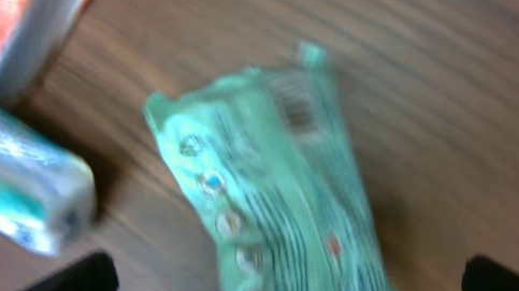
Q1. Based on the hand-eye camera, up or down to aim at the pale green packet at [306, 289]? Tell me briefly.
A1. Down.

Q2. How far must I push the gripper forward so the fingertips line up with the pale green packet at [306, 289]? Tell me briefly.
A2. 1.3 inches from the fingertips.

